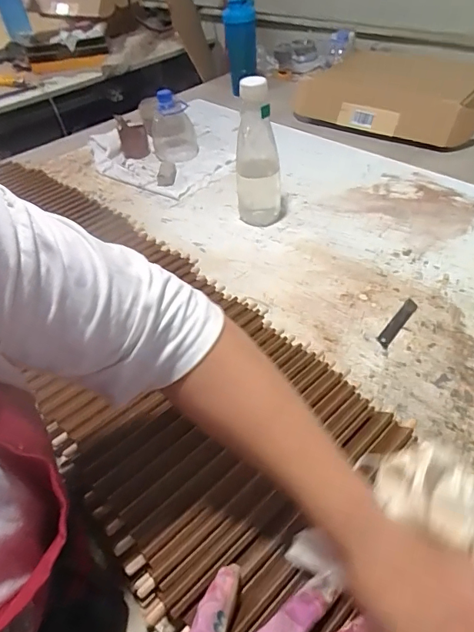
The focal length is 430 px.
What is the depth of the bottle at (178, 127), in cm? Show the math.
Edge pixels: (164, 89), (179, 163)
True size ~ 16.9 cm
Apparent size = sqrt((179 - 164)**2 + (163 - 89)**2) = 76 px
Depth = focal length * true size / apparent size = 430 * 16.9 / 76 = 95.6 cm
